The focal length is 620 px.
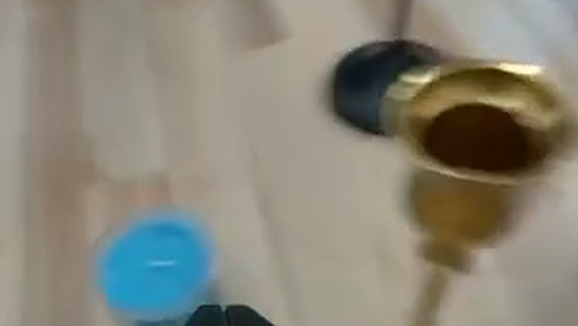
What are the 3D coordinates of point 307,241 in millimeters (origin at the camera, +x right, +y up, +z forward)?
(8, -37, 293)

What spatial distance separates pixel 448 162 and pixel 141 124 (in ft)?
0.846

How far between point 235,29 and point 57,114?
126 millimetres

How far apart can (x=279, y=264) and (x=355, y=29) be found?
174 millimetres

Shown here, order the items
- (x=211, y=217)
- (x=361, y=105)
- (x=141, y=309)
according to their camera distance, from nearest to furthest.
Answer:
(x=141, y=309) → (x=211, y=217) → (x=361, y=105)

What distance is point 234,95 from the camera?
1.197 ft

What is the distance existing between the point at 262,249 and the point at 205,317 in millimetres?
195

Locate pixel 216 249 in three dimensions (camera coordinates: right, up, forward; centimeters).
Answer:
(-3.5, -4.1, 29.3)

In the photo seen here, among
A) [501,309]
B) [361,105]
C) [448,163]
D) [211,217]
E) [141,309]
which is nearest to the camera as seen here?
[448,163]

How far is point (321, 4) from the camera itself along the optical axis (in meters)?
0.415

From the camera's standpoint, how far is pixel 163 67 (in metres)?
0.386

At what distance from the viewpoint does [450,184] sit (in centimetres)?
11.3

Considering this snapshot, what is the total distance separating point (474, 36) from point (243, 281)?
0.203 metres

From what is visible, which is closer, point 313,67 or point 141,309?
point 141,309

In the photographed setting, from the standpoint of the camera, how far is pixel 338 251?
289 millimetres

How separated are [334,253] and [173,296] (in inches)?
3.35

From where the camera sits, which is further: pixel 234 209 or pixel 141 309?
pixel 234 209

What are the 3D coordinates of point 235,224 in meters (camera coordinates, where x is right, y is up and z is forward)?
(-0.027, -0.030, 0.302)

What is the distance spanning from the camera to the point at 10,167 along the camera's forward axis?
0.337m

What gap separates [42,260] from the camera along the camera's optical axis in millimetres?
293

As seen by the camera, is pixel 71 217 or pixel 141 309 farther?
pixel 71 217

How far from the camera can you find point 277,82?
1.213 ft

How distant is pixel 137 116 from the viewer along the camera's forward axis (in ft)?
1.176
